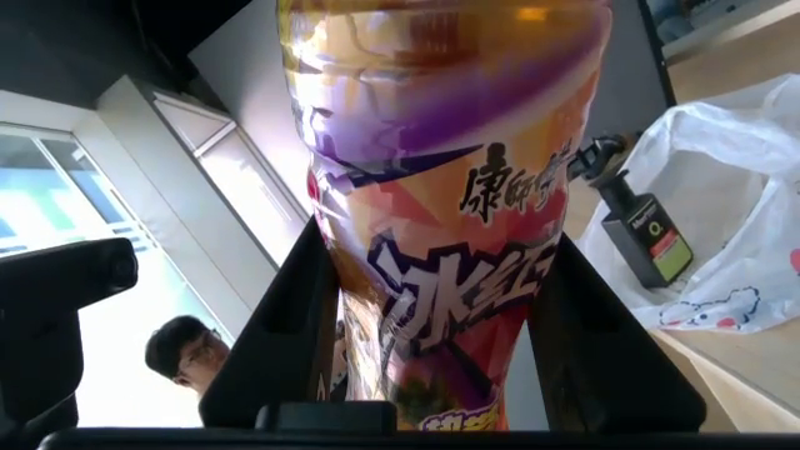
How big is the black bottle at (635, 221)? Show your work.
Actual size ≈ 13.8 cm
Edge pixels: (606, 179), (674, 278)
Size in pixels = √((674 − 606)² + (278 − 179)²) = 120 px
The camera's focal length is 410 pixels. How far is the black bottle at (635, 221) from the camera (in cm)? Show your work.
Distance from the camera = focal length × actual size ÷ size in pixels = 410 × 13.8 ÷ 120 = 47.1 cm
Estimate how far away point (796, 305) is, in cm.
33.4
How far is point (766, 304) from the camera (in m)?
0.348
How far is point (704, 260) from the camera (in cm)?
47.2
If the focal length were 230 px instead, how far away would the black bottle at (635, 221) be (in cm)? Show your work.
Distance from the camera = focal length × actual size ÷ size in pixels = 230 × 13.8 ÷ 120 = 26.4 cm
